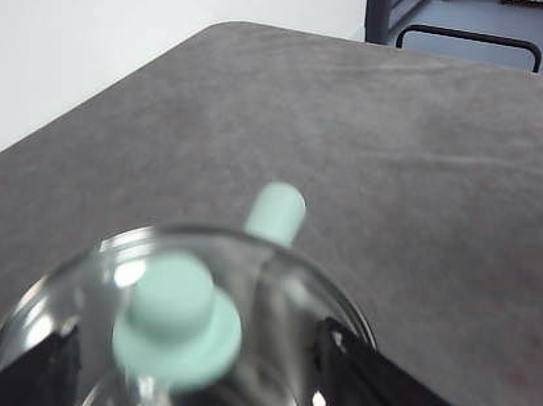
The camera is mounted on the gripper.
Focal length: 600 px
| forward reach from fingertips to the lid seen at (x=176, y=321) | 0.082 m |
| the lid seen at (x=176, y=321) left-right offset from the fingertips | 0.009 m to the left |
